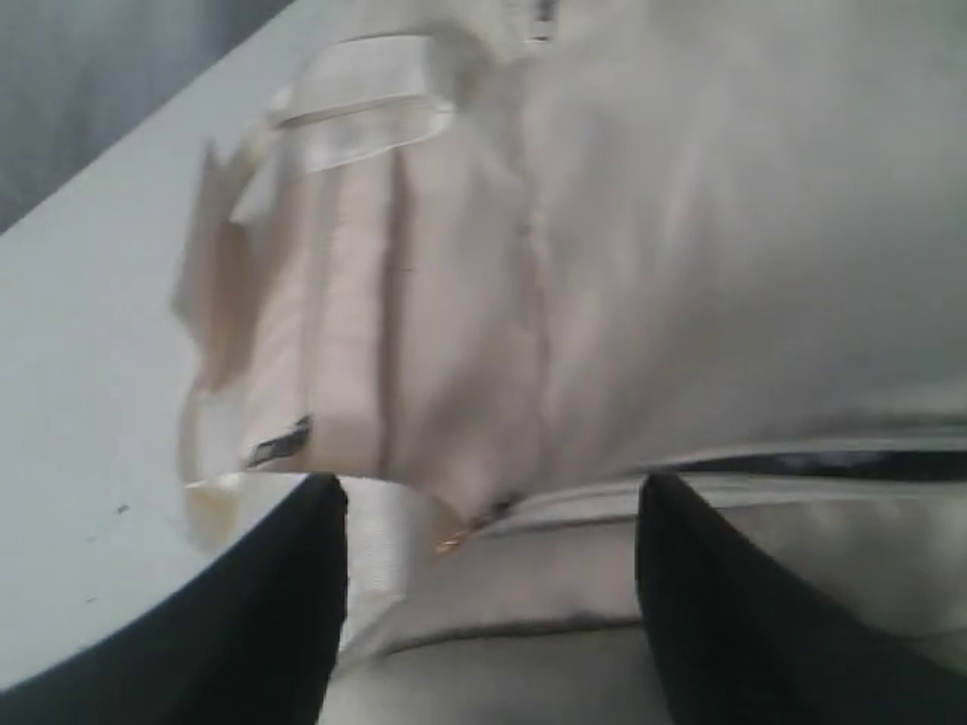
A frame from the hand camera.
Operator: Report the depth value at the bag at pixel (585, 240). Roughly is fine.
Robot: About 33 centimetres from the camera.
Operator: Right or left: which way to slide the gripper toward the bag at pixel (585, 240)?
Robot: Pretty sure it's right.
